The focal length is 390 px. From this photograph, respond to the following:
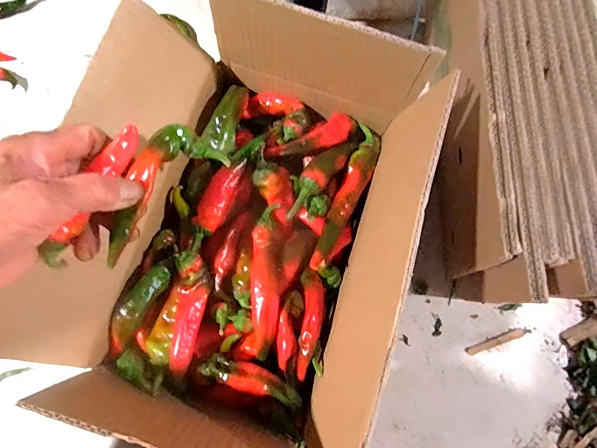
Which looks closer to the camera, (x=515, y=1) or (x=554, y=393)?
(x=515, y=1)

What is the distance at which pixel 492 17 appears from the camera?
12.19 inches

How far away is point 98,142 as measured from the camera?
26.4 cm

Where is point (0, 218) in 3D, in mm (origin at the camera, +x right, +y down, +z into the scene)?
(-148, -3, 193)

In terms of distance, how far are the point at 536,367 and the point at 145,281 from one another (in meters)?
0.597

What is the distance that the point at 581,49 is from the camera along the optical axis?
1.015 ft

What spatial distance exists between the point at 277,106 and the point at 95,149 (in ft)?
0.591

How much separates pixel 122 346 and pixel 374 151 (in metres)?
0.279

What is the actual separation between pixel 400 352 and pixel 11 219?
0.556 metres

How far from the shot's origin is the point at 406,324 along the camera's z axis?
61.7 centimetres

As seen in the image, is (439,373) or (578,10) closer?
(578,10)

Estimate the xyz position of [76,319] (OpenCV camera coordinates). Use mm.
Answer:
(-168, 72, 296)

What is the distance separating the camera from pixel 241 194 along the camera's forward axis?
0.352m

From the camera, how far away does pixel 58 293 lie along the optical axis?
286 millimetres

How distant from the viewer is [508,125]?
0.967 ft

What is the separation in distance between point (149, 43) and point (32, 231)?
17.0 centimetres

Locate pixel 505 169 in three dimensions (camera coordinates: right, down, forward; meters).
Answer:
(0.153, -0.040, 0.289)

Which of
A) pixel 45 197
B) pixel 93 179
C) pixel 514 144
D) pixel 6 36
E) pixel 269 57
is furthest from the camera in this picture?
pixel 6 36

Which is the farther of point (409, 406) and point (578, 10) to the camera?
point (409, 406)

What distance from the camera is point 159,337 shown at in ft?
1.023

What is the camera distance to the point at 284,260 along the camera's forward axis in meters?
0.336

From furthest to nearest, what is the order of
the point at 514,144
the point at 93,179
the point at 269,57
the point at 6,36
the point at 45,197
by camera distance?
the point at 6,36, the point at 269,57, the point at 514,144, the point at 93,179, the point at 45,197

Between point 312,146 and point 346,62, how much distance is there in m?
0.077
